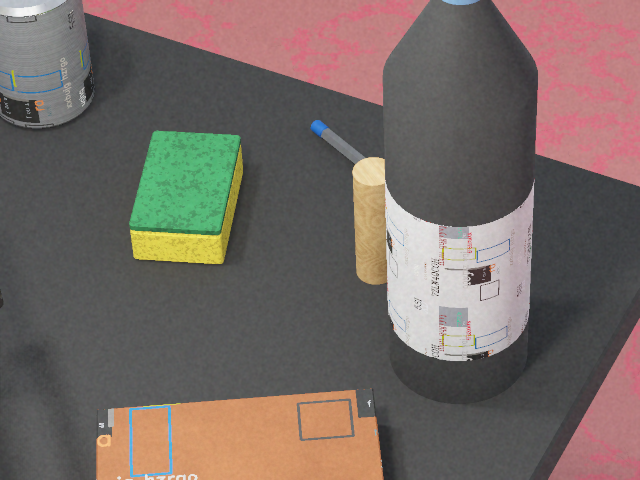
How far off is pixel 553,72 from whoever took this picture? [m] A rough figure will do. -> 2.7 metres
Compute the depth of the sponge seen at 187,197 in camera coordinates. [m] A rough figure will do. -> 1.5 metres
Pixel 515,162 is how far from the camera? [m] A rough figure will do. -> 1.3 metres
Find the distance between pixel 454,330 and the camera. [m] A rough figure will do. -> 1.4 metres
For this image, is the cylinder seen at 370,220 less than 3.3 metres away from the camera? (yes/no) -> yes
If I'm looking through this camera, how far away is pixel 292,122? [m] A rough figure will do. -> 1.6 metres
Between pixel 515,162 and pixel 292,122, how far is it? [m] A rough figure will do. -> 0.3 metres
